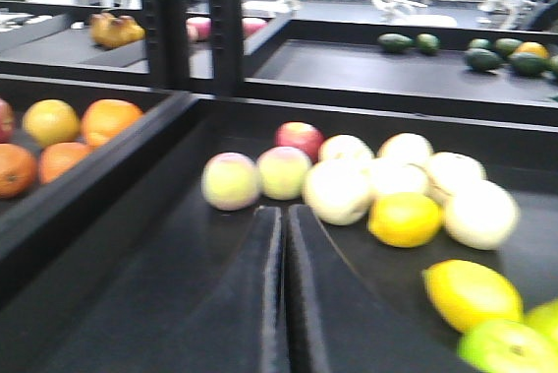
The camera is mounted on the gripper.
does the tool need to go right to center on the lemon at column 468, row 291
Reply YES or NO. YES.
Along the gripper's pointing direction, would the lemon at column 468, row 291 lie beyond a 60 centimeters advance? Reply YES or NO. NO.
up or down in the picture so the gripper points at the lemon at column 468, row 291 Go down.
